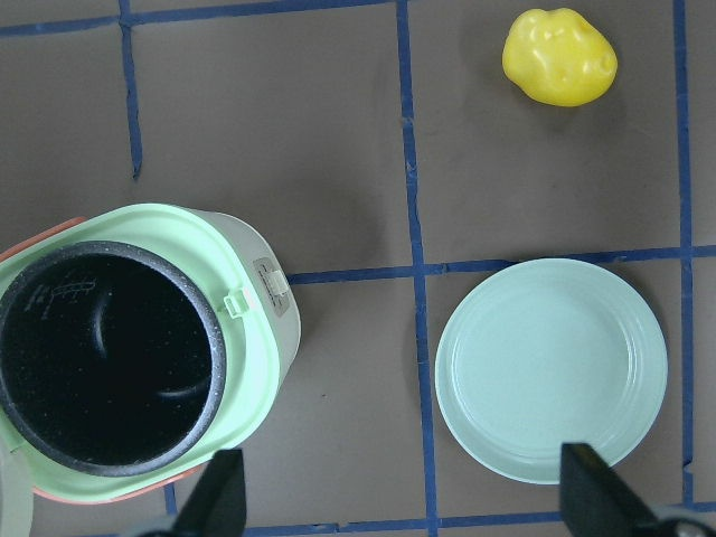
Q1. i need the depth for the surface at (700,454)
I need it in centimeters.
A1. Approximately 47.6 centimeters

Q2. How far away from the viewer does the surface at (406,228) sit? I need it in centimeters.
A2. Approximately 46.5 centimeters

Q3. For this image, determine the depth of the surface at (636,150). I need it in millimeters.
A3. Approximately 453 millimeters

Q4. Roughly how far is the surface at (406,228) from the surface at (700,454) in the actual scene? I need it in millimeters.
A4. Approximately 344 millimeters

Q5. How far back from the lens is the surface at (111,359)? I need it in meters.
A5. Approximately 0.402 meters

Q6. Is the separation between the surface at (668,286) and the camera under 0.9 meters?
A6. Yes

